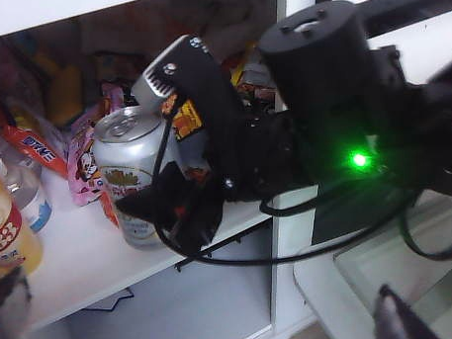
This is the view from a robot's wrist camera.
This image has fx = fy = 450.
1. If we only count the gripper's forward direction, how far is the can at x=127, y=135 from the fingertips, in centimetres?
It's 22 centimetres.
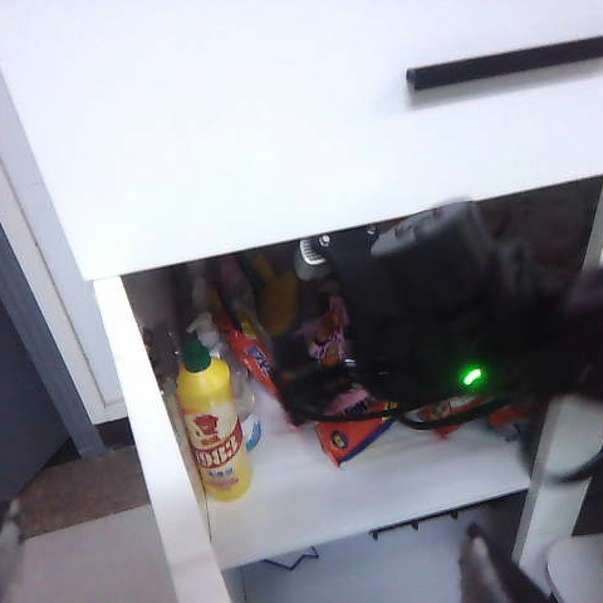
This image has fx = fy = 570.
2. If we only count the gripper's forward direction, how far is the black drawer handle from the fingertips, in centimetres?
It's 31 centimetres.
